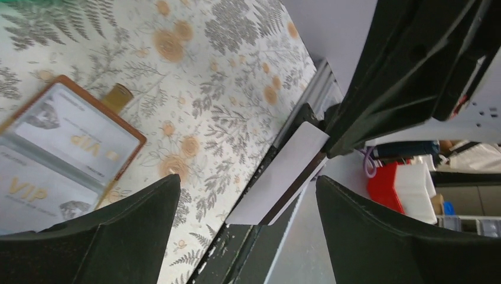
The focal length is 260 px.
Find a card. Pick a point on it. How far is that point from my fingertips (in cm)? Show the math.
Where the fingertips would meet: pixel (248, 176), depth ≈ 14.9 cm
Card: pixel (61, 124), depth ≈ 23.4 cm
Forward = object depth - fingertip depth = 23.4 - 14.9 = 8.5 cm
Right of the fingertips ≈ -17.5 cm
Down from the fingertips ≈ -3.8 cm
Distance = √(forward² + right² + down²) = √(8.5² + (-17.5)² + (-3.8)²) = 19.8 cm
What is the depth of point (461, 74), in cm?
14.9
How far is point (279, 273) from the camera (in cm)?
43.7
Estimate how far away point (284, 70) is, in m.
0.559
